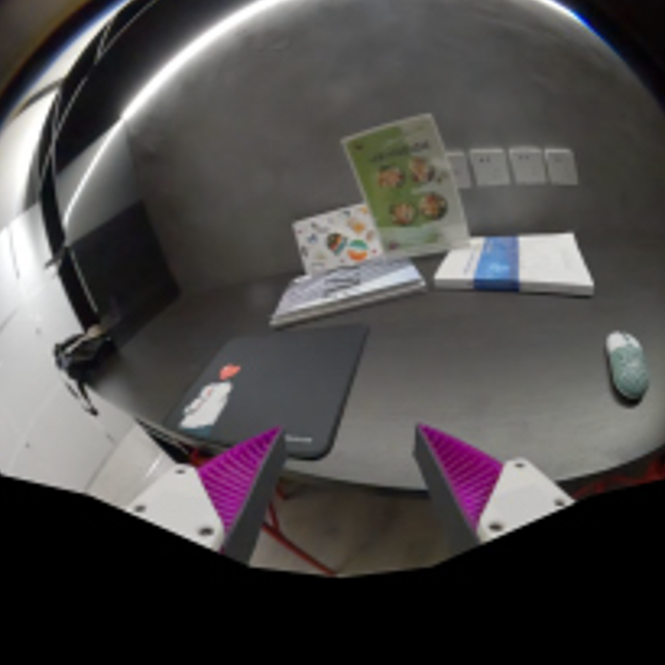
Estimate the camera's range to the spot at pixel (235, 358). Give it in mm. Around 491 mm.
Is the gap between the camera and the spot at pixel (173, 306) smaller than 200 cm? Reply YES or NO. YES
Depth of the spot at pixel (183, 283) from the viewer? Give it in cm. Around 106.6 cm.
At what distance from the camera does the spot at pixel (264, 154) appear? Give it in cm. Maybe 66.1 cm.
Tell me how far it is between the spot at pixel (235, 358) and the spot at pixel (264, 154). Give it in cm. 56.7 cm
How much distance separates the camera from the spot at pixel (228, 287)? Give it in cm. Somewhere near 95.4 cm.
